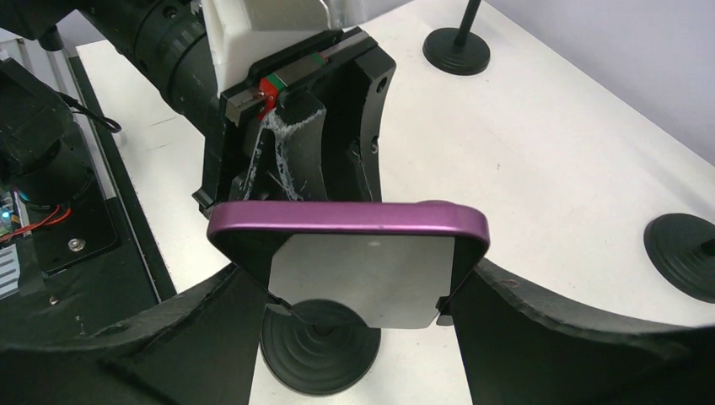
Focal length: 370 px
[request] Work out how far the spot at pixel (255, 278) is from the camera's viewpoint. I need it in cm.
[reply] 11.2 cm.
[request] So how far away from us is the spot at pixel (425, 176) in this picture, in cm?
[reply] 46.7 cm.
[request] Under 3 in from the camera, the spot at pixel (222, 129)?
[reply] Nope.
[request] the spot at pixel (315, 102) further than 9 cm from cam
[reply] Yep.
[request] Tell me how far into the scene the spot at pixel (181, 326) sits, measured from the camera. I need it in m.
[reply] 0.073 m.
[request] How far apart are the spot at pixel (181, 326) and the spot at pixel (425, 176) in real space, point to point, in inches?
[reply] 16.4 in.
